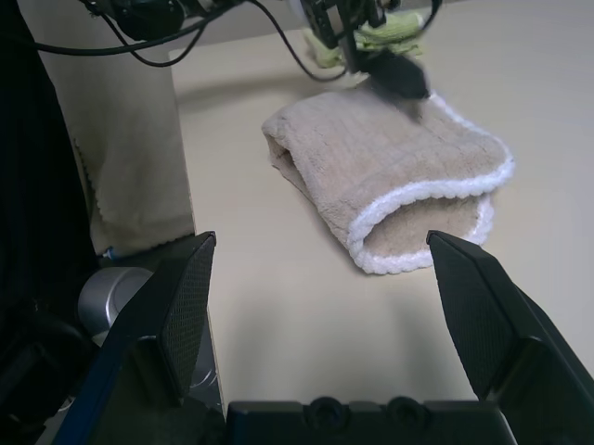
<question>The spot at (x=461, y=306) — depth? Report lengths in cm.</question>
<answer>It's 10.4 centimetres away.</answer>
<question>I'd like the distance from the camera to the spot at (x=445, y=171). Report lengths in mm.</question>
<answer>I'd estimate 221 millimetres.</answer>
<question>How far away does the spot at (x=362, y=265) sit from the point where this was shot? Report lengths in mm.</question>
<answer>Roughly 219 millimetres from the viewpoint.</answer>
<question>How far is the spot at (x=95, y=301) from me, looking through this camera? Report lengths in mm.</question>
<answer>380 millimetres or so.</answer>
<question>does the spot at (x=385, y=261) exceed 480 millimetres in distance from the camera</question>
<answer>Nope</answer>
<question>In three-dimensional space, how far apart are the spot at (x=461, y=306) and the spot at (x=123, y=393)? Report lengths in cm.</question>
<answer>It comes to 8.8 centimetres.</answer>
